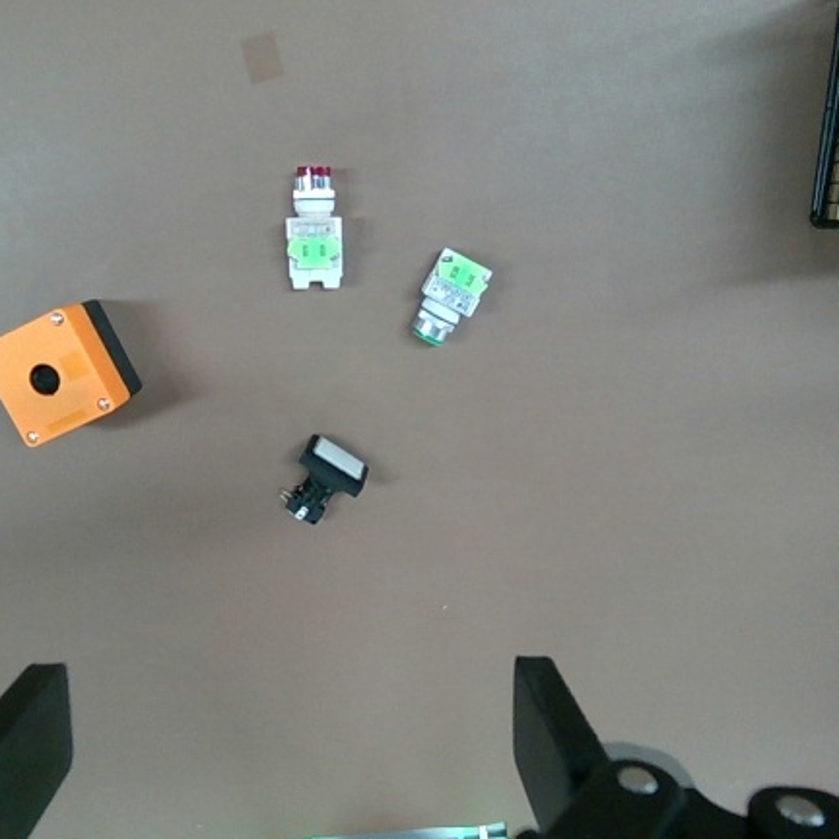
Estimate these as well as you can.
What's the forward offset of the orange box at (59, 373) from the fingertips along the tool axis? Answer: 34.7 cm
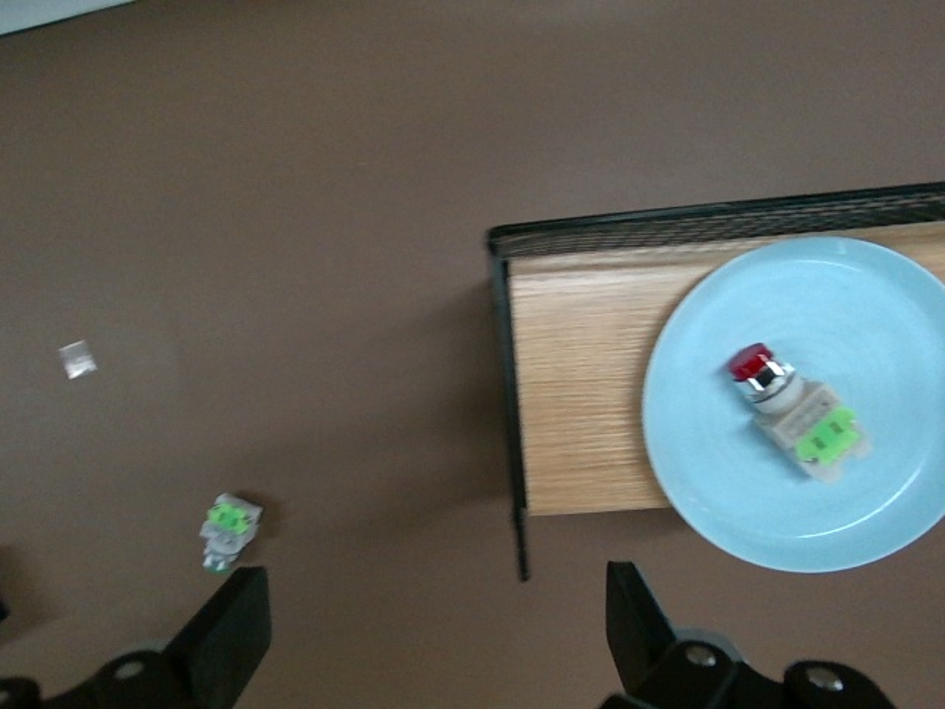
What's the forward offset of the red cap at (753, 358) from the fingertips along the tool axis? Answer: 16.1 cm
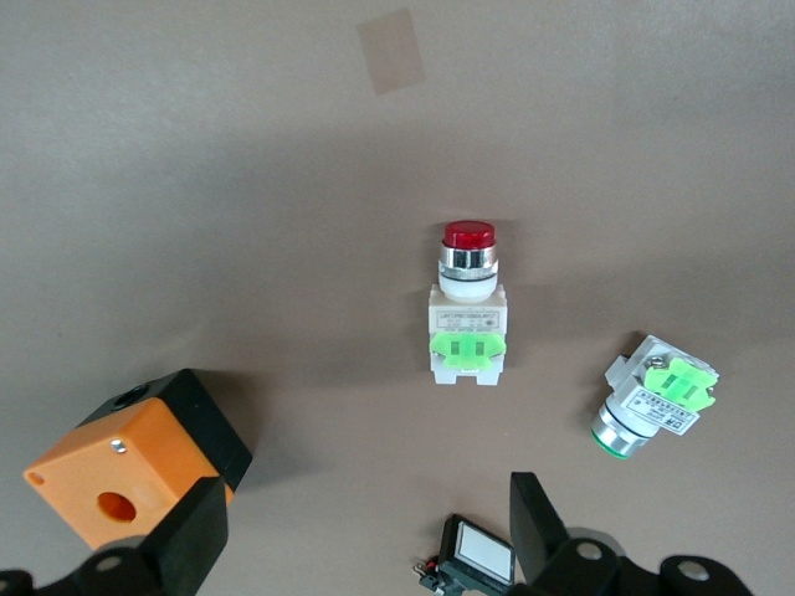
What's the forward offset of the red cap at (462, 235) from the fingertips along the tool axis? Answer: 6.0 cm
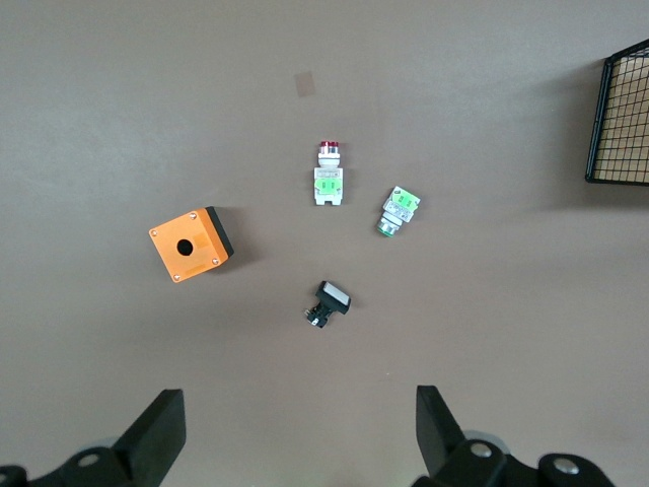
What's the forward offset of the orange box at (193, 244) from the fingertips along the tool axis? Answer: 34.2 cm
